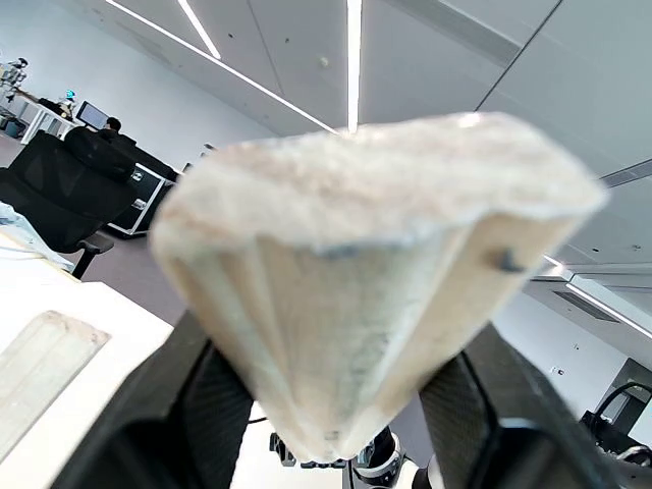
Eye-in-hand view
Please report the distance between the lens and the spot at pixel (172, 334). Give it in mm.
65 mm

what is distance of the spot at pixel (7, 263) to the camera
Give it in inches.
23.6 in

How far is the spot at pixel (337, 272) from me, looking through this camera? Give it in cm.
4.5 cm

